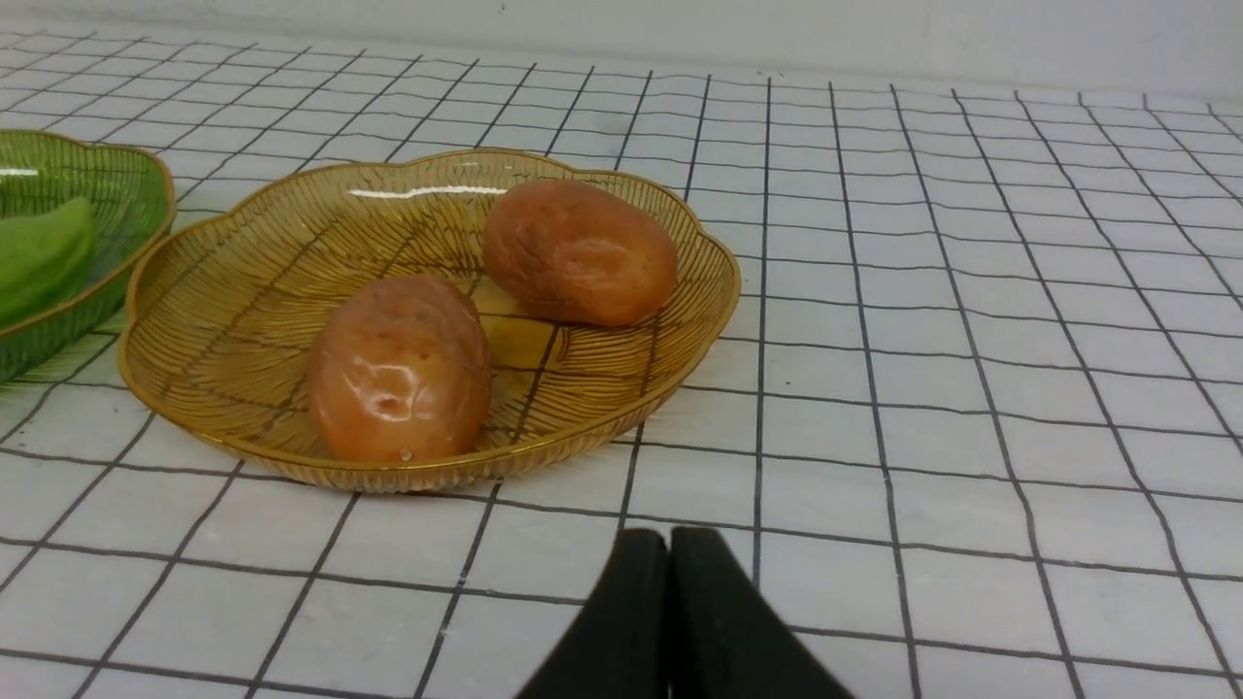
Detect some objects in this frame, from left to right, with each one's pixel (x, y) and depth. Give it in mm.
green vegetable: [46, 259], 396 mm
green plastic basket: [130, 189], 472 mm
brown potato: [401, 371], 295 mm
brown potato: [576, 251], 384 mm

